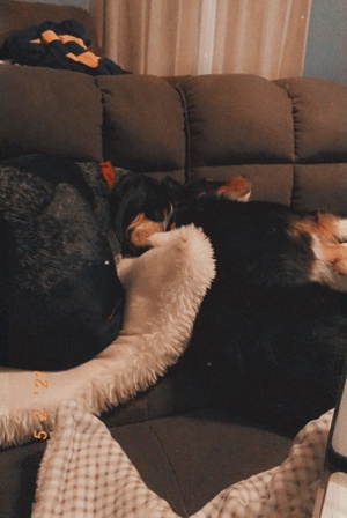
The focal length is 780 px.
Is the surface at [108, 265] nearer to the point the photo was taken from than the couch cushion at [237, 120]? yes
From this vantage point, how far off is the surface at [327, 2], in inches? approximately 74.1 inches
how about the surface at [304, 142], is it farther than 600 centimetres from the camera no
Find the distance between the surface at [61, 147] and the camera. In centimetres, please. approximately 213.6 centimetres
